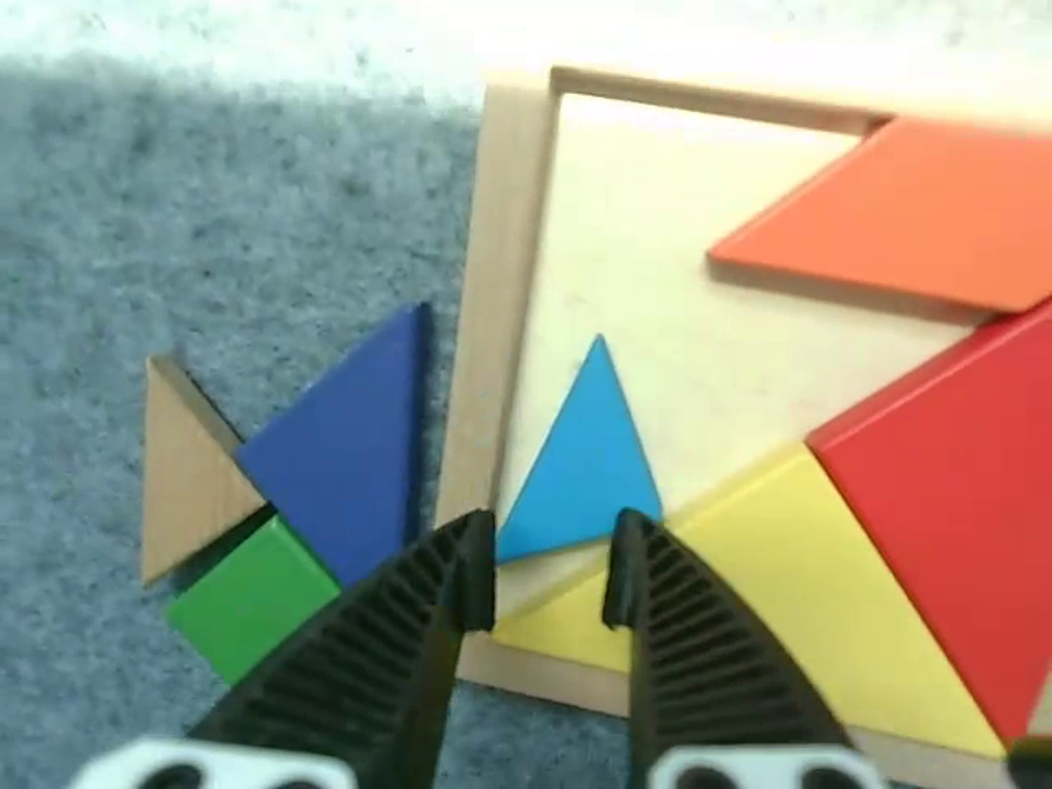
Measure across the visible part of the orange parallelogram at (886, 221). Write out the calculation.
Actual span ≈ 2.5 cm
Edge pixels: (878, 289), (900, 117)
Apparent span = √((900 − 878)² + (289 − 117)²) = 173 px
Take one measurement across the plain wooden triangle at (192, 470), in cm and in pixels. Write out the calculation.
Actual span ≈ 2.0 cm
Edge pixels: (143, 469), (241, 472)
Apparent span = √((241 − 143)² + (472 − 469)²) = 98 px
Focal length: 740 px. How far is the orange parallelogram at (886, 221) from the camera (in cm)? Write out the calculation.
Depth = focal length × actual span ÷ apparent span = 740 × 2.5 ÷ 173 = 10.7 cm
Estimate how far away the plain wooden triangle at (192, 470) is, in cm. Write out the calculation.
Depth = focal length × actual span ÷ apparent span = 740 × 2.0 ÷ 98 = 15.1 cm
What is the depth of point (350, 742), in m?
0.078
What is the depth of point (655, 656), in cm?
9.2
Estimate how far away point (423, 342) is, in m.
0.134
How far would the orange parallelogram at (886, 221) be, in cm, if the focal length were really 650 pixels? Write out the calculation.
Depth = focal length × actual span ÷ apparent span = 650 × 2.5 ÷ 173 = 9.4 cm
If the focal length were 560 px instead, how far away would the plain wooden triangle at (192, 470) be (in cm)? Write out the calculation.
Depth = focal length × actual span ÷ apparent span = 560 × 2.0 ÷ 98 = 11.4 cm
